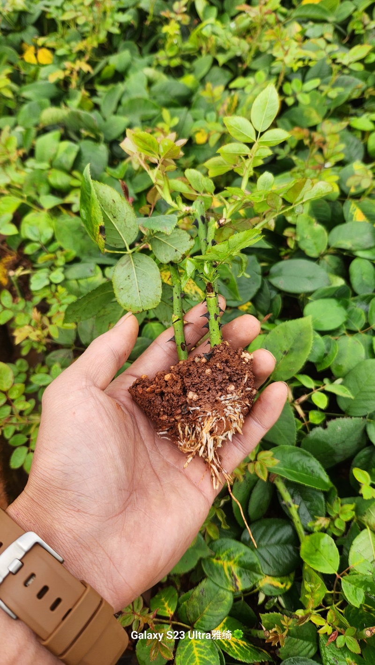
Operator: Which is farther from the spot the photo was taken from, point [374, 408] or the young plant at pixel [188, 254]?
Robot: point [374, 408]
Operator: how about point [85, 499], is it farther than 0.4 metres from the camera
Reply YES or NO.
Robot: NO
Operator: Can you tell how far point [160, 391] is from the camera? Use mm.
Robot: 182
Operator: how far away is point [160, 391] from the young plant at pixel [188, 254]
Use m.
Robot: 0.059
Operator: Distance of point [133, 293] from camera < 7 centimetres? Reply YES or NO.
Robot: NO
